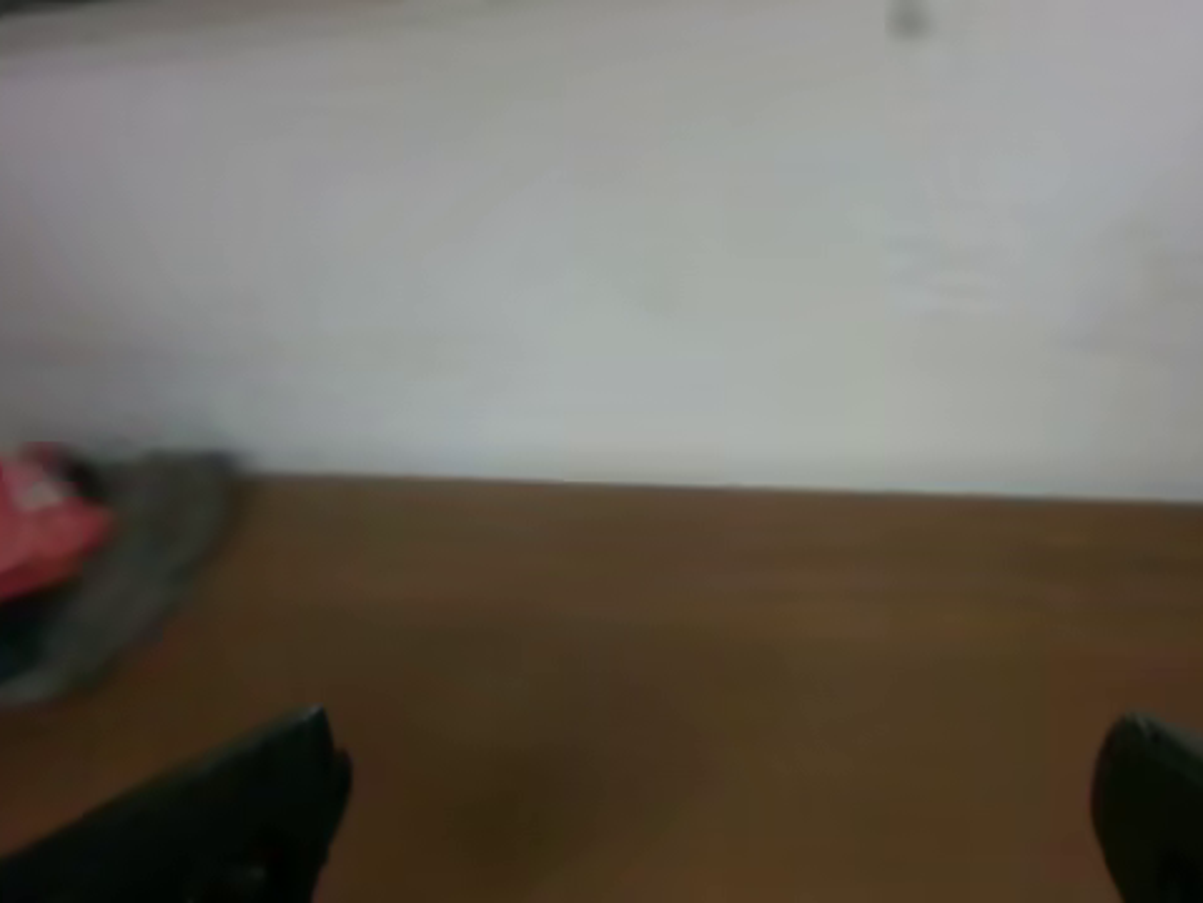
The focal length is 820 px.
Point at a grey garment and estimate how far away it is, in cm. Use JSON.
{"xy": [169, 490], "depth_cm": 70.1}
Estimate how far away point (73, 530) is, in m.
0.62
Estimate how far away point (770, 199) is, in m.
0.52
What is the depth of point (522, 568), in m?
0.60
